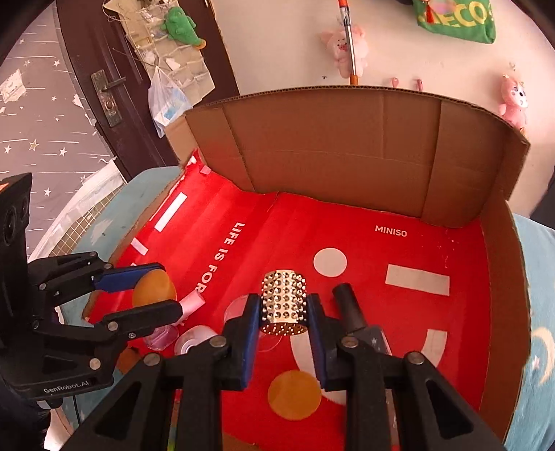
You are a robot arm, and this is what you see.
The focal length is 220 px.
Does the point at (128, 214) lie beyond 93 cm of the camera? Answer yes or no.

no

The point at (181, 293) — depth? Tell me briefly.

From the lens, the point at (181, 293) is about 21.9 cm away.

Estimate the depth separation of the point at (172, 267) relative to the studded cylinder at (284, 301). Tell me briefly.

Depth-wise, the point at (172, 267) exceeds the studded cylinder at (284, 301) by 12.7 cm.

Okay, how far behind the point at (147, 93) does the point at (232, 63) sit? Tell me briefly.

The depth of the point at (232, 63) exceeds that of the point at (147, 93) by 31.2 cm.

